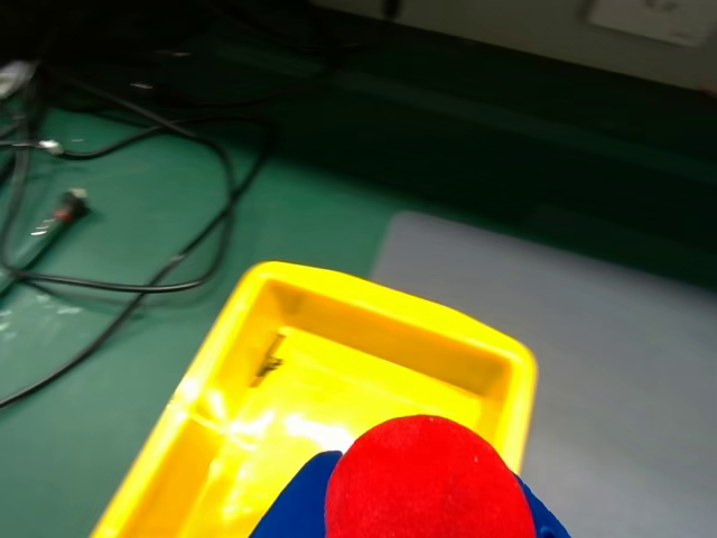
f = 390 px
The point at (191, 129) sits 311 mm from the camera.
